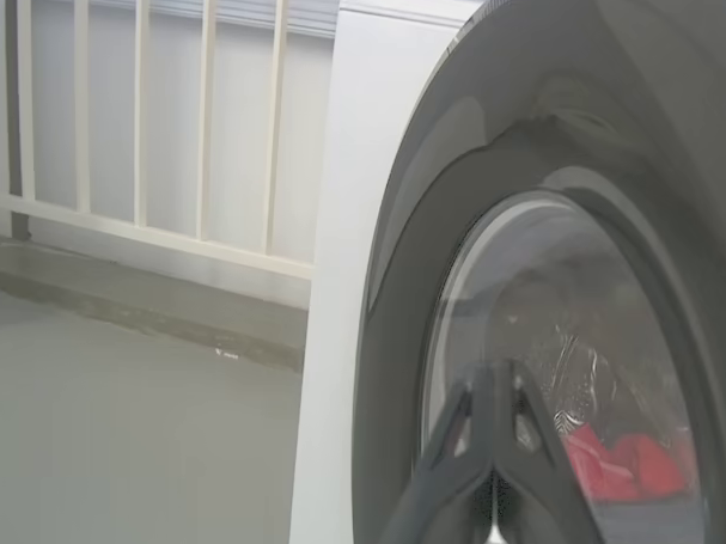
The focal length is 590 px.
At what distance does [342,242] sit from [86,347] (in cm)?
103.6

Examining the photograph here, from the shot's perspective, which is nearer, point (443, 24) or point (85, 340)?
point (443, 24)

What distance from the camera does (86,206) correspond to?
4.593 ft

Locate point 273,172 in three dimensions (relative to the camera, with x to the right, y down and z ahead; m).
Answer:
(-0.170, -0.193, 1.203)

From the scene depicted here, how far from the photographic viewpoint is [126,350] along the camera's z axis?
1.364m

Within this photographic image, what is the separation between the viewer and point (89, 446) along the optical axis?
104.3 cm

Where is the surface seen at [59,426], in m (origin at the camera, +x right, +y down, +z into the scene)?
(-0.506, 0.263, 1.093)

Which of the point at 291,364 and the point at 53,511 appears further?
the point at 291,364

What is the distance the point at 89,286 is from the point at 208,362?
12.44 inches

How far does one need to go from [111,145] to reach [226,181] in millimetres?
269

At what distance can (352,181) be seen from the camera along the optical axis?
1.637 feet

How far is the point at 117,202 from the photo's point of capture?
1382 mm

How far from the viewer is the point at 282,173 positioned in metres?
1.216

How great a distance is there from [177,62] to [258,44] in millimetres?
181

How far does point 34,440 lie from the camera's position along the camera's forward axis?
1056mm

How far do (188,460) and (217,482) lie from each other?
0.077 m

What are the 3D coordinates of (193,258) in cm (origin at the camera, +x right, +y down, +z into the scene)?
(-37.3, -2.8, 141.6)

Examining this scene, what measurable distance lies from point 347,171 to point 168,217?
3.083 feet

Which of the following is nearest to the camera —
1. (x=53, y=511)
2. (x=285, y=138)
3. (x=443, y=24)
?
(x=443, y=24)

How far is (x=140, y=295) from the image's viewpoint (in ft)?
4.502

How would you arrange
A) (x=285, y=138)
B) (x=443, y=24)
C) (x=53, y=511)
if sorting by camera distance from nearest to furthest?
1. (x=443, y=24)
2. (x=53, y=511)
3. (x=285, y=138)

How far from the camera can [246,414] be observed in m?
1.144

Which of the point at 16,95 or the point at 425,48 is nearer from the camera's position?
the point at 425,48
